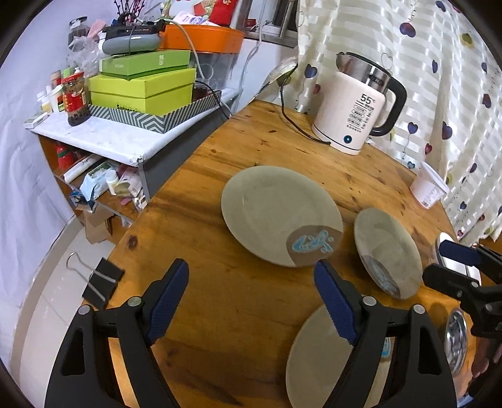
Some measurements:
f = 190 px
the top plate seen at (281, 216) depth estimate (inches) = 8.8
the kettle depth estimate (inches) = 12.8
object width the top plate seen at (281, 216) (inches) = 5.7
